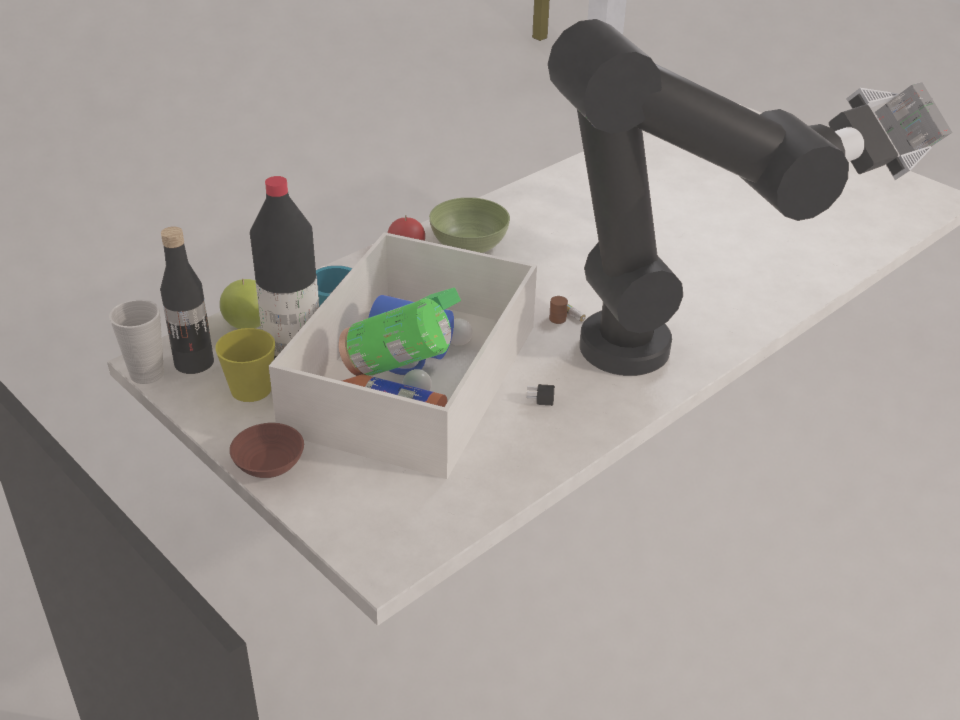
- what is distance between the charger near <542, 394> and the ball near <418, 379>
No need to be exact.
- about 0.2m
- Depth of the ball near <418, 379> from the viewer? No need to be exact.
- about 1.6m
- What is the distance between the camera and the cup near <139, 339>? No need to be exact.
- about 1.6m
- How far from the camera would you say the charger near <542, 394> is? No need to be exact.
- about 1.6m
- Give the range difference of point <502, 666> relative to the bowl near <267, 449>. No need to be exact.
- about 0.7m
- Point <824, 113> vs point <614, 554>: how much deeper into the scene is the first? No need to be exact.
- about 1.9m
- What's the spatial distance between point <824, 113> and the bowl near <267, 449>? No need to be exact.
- about 3.4m
